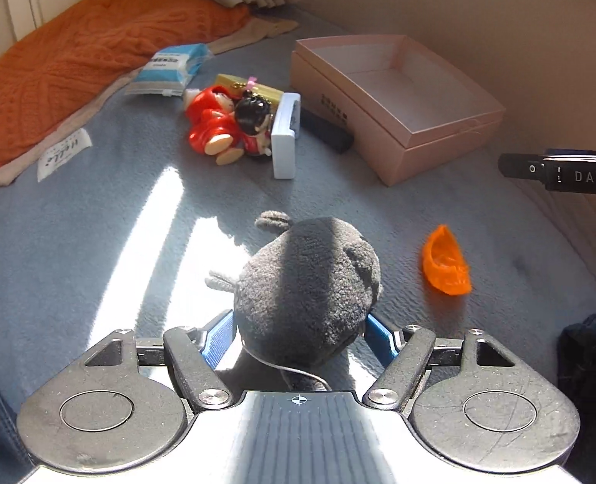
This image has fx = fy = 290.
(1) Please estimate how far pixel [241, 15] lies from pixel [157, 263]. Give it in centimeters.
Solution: 46.4 centimetres
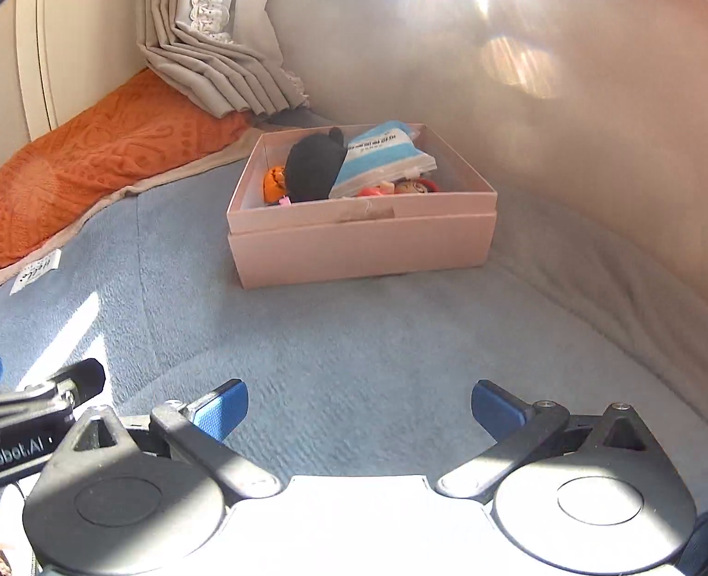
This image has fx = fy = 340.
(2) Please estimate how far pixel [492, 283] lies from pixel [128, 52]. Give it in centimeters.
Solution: 84.7 centimetres
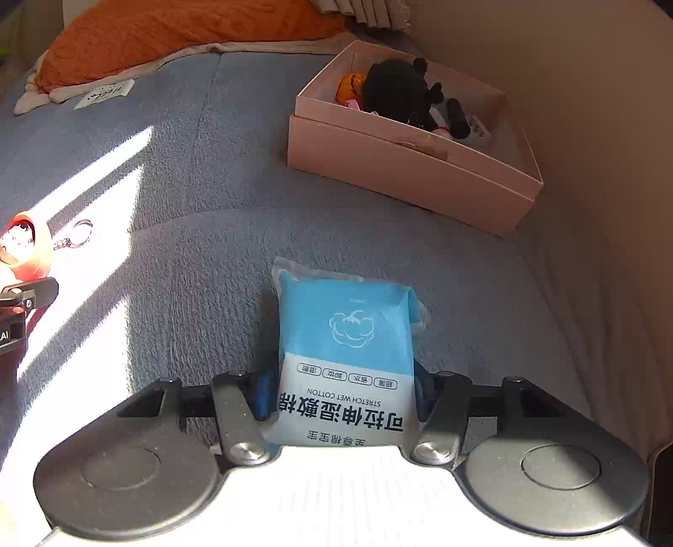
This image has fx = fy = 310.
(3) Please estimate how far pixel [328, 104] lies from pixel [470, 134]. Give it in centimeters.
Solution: 20.8 centimetres
